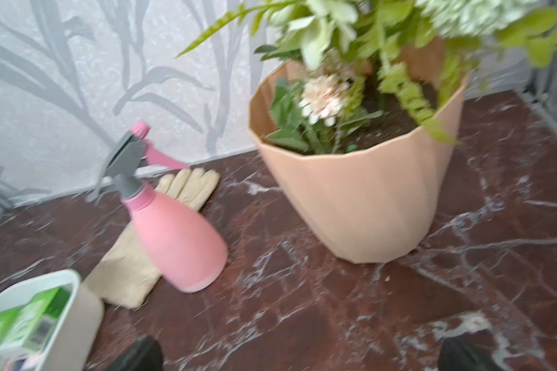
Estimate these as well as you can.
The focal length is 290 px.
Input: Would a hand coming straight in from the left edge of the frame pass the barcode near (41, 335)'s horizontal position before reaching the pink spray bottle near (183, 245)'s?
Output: yes
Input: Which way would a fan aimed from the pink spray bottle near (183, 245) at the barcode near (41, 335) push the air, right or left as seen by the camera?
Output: left
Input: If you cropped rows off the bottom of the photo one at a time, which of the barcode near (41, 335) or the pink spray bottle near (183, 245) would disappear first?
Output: the barcode
